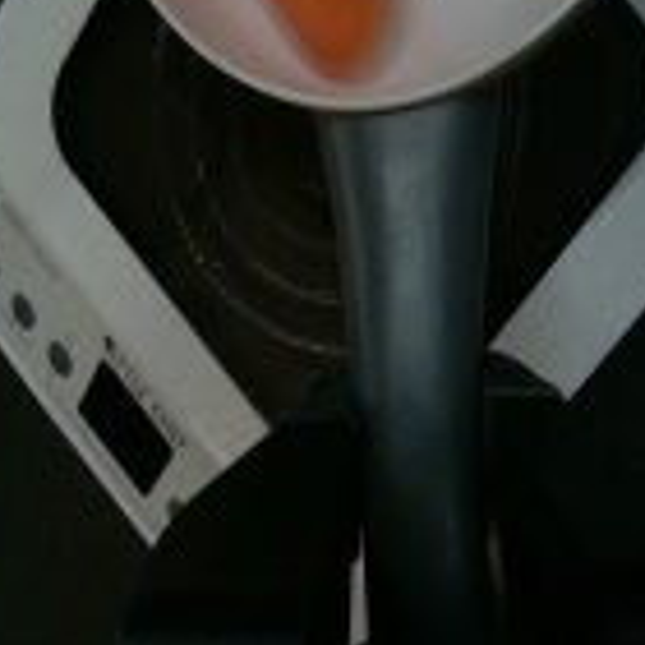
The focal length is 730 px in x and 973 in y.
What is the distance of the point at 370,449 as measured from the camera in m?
0.115

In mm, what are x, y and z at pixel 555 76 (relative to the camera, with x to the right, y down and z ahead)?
(54, -43, 164)

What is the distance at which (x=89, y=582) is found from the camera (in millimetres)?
236

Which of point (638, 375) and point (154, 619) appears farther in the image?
point (638, 375)

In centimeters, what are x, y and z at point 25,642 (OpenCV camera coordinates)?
(-9.8, 8.0, 24.8)

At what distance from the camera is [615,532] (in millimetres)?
79

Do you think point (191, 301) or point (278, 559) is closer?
point (278, 559)

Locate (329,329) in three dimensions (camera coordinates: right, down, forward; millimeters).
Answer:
(2, 1, 189)

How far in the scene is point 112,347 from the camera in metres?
0.208

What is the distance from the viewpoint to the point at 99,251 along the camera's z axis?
0.669 ft

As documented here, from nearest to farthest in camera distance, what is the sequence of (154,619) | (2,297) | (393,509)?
(154,619) → (393,509) → (2,297)

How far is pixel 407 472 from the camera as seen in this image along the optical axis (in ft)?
0.371

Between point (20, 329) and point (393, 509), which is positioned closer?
point (393, 509)

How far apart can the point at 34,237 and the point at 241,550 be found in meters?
0.151

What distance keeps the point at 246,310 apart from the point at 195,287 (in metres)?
0.015

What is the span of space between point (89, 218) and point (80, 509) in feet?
0.238

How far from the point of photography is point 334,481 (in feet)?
0.314

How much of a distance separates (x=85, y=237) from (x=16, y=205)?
0.90 inches

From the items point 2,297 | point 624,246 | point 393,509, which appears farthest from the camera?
point 2,297

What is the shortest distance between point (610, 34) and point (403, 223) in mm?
80

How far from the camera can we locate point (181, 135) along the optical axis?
0.197 metres

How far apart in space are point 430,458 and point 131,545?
0.470 ft

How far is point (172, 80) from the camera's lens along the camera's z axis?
0.196 m
